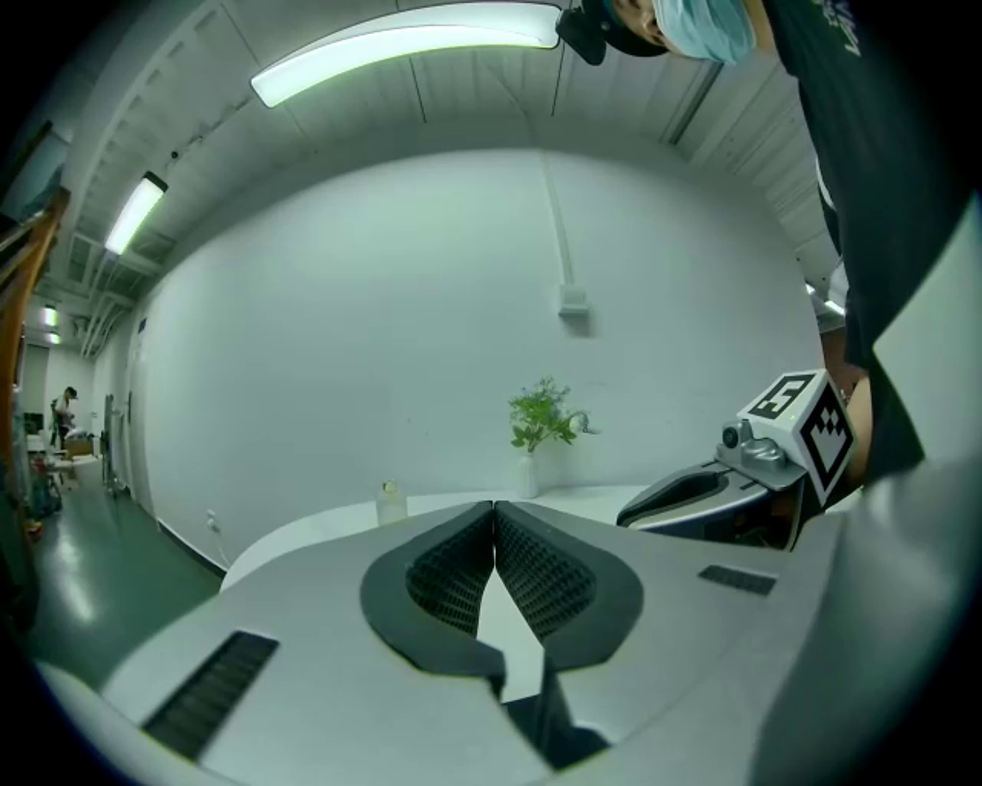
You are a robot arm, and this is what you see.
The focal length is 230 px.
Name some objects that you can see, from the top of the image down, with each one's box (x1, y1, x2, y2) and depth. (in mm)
white electrical outlet box: [557, 284, 589, 316], 696 mm
green plant: [509, 376, 598, 453], 577 mm
white vase: [517, 453, 539, 499], 620 mm
small glass bottle: [376, 481, 408, 527], 449 mm

